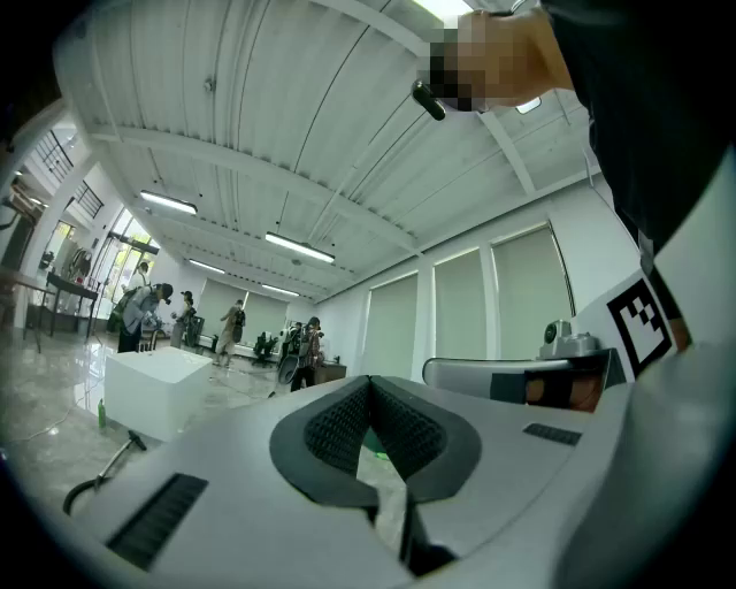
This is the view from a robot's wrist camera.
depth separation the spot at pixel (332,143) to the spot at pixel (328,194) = 0.57 meters.
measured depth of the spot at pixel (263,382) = 3.53 meters.
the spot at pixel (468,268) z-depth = 2.20 meters.
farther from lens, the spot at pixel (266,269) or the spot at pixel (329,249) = The spot at pixel (266,269).
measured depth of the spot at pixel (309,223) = 2.65 meters.
